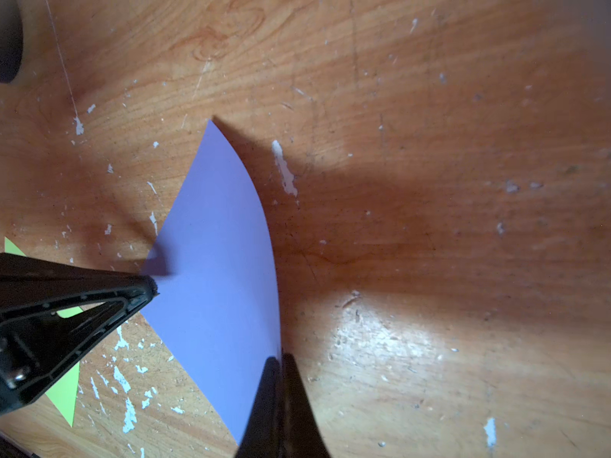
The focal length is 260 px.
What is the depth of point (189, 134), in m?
0.15
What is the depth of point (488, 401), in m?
0.11
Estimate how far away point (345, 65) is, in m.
0.11
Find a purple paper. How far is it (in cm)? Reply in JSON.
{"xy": [212, 315], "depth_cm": 16.5}
